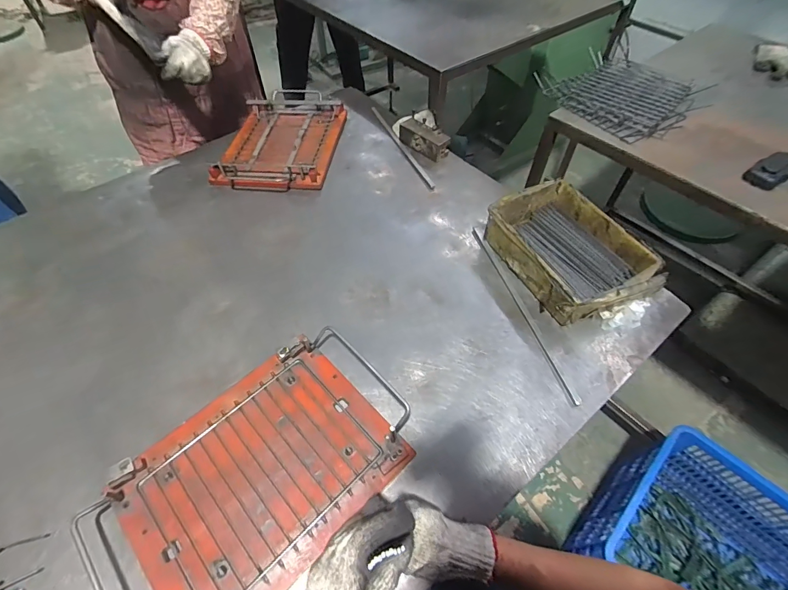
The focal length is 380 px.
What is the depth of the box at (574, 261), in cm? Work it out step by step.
Endpoints: (498, 200), (624, 303)
True size ≈ 27.8 cm
Apparent size = √((624 − 498)² + (303 − 200)²) = 163 px
Distance from the camera = focal length × true size ÷ apparent size = 380 × 27.8 ÷ 163 = 64.8 cm
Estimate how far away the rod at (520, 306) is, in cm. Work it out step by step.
Endpoints: (473, 228), (578, 406)
True size ≈ 34.4 cm
Apparent size = √((578 − 473)² + (406 − 228)²) = 207 px
Distance from the camera = focal length × true size ÷ apparent size = 380 × 34.4 ÷ 207 = 63.1 cm
